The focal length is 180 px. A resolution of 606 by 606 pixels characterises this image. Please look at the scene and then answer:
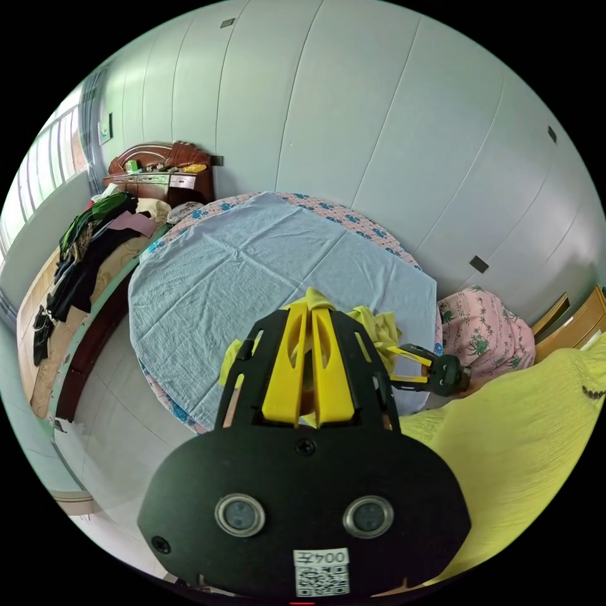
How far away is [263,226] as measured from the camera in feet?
2.87

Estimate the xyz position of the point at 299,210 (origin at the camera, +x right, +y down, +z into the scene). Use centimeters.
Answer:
(-4.2, -62.6, 103.8)

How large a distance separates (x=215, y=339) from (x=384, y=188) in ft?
4.51

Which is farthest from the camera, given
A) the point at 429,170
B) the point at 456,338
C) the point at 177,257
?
the point at 456,338

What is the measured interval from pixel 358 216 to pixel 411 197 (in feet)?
1.42

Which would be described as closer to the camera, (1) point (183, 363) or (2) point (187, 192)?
(1) point (183, 363)

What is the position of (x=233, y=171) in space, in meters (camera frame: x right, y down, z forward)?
(-0.657, -1.237, 1.245)

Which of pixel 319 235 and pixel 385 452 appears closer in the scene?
pixel 385 452

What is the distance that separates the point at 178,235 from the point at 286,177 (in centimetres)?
96.2

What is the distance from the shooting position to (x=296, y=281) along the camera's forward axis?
71.3cm

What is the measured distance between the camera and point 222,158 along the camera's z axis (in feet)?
3.78

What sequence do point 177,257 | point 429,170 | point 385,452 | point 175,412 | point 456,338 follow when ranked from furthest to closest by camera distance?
point 456,338, point 429,170, point 177,257, point 175,412, point 385,452

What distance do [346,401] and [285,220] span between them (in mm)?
1041

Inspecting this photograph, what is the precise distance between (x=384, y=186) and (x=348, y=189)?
0.893 ft

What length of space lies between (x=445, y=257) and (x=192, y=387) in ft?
6.09

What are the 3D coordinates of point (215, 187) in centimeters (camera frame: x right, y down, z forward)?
(-91.1, -122.2, 141.1)

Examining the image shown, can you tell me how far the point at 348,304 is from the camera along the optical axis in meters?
0.70

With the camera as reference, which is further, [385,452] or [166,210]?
[166,210]

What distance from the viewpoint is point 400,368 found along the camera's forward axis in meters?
0.58

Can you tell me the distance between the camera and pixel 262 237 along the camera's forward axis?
82.5 cm

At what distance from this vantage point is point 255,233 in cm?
83.4

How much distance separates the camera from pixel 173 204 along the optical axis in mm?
1377

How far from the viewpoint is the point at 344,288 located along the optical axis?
2.453ft
